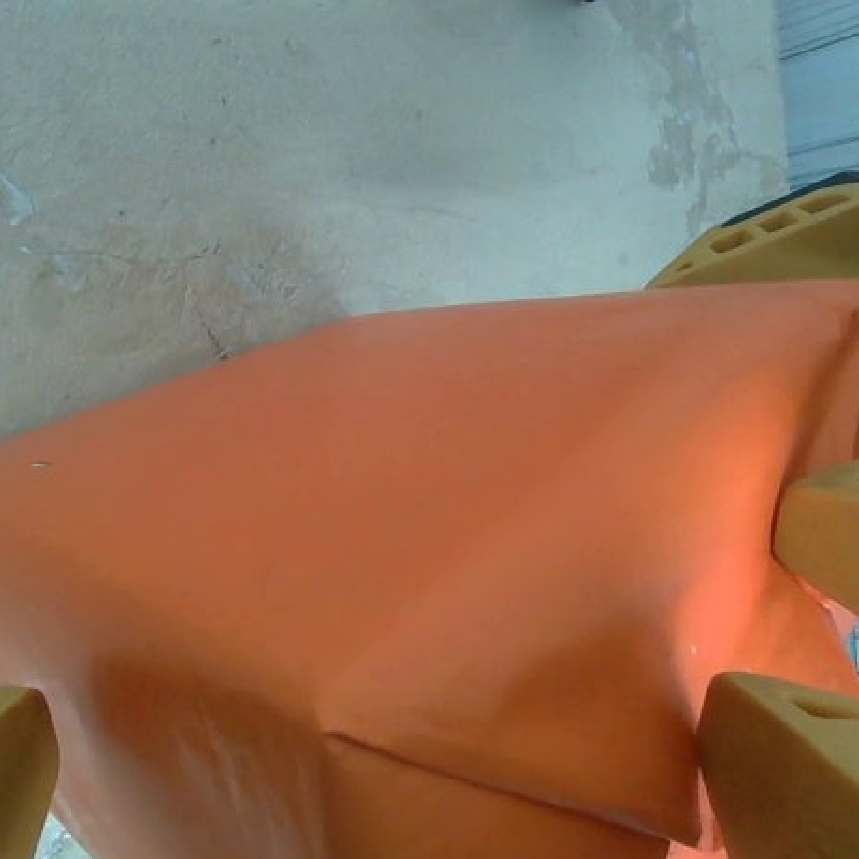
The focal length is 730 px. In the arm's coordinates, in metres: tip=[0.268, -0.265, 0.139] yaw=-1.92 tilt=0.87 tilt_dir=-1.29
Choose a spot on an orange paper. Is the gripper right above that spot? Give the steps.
Orange paper: at (373, 603)
Spot straight below the gripper: (369, 710)
Offset right in the picture ≈ -0.013 m
Offset up in the picture ≈ 0.018 m
Picture right, in the arm's axes = (cos(yaw), sin(yaw)) = (cos(-1.92), sin(-1.92)) = (-0.342, -0.940)
Picture up, in the arm's axes = (-sin(yaw), cos(yaw)) = (0.940, -0.342)
Move = offset right · picture right + offset up · picture up = -0.013 · (-0.342, -0.940) + 0.018 · (0.940, -0.342) = (0.021, 0.006) m
Goal = tip + move = (0.268, -0.265) + (0.021, 0.006) = (0.289, -0.259) m
Length of the move = √(0.021² + 0.006²) = 0.022 m
Lined up (within 0.02 m)? 0.022 ≥ 0.02, so no
